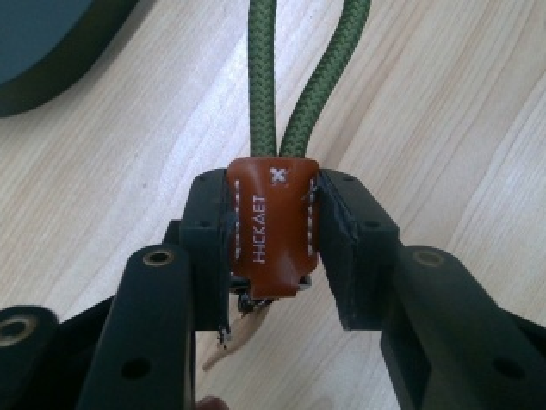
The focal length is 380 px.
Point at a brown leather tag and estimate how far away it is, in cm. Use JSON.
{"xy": [273, 255], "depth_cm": 9.4}
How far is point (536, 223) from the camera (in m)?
0.186
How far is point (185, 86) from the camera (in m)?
0.189
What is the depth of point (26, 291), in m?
0.184
